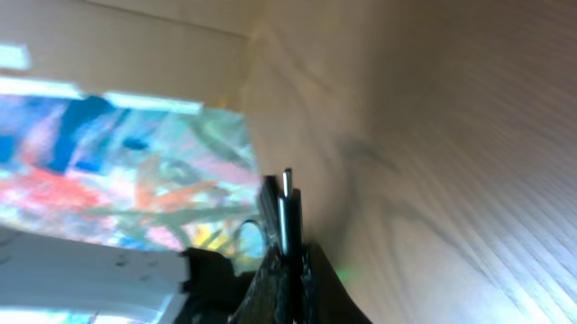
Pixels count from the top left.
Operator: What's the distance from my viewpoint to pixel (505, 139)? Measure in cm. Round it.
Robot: 17 centimeters
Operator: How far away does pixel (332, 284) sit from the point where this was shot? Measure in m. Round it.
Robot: 0.06 meters
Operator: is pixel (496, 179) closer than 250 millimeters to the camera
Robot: yes
